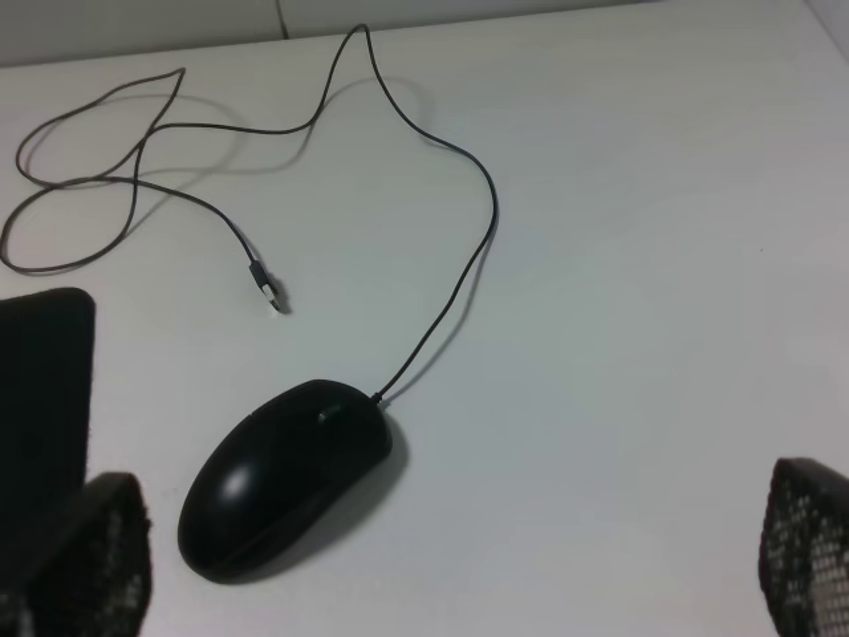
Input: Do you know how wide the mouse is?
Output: 5.8 centimetres
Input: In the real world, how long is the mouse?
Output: 11.2 centimetres
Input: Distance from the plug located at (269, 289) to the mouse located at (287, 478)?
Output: 14.1 centimetres
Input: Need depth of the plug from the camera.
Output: 47.3 centimetres
